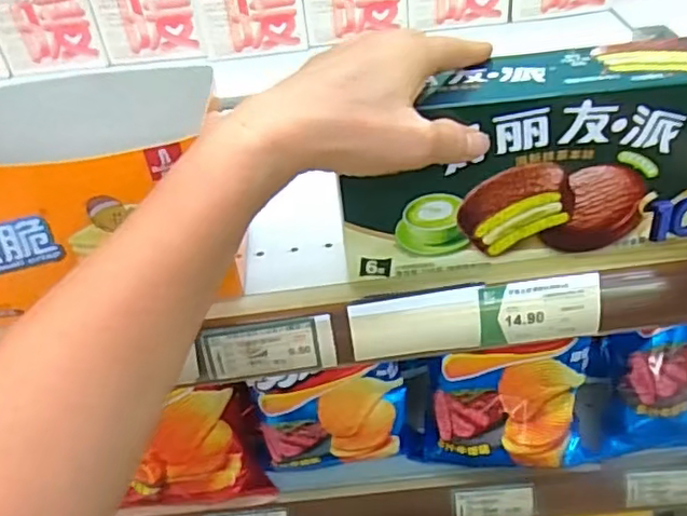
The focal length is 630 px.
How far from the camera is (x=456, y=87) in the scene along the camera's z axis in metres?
0.323

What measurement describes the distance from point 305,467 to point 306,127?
329 mm

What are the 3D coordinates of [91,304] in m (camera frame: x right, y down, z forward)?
(-0.094, 0.017, 0.238)

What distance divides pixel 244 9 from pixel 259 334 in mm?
415

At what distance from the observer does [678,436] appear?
47.8cm

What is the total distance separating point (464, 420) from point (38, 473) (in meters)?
0.303

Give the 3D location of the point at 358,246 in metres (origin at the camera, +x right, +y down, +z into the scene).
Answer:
(0.009, -0.007, 0.362)

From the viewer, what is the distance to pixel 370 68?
0.275 meters

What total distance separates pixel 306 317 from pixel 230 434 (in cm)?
15.4

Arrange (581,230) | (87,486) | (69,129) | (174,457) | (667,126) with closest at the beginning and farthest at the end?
(87,486), (667,126), (581,230), (69,129), (174,457)

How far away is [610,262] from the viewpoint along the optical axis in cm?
36.4

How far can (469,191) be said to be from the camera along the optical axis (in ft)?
1.112

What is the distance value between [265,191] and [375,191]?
90mm

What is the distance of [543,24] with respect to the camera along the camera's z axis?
68.1cm

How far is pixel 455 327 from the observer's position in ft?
1.206

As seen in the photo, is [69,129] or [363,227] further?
[69,129]

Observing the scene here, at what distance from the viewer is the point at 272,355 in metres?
0.366

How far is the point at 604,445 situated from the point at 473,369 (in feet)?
0.414

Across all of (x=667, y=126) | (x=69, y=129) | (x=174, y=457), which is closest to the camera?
(x=667, y=126)

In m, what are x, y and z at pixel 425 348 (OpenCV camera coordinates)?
(0.048, 0.053, 0.374)

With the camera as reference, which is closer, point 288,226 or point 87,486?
point 87,486

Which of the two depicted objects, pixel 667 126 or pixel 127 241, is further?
pixel 667 126

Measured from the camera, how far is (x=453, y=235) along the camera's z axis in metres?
0.357
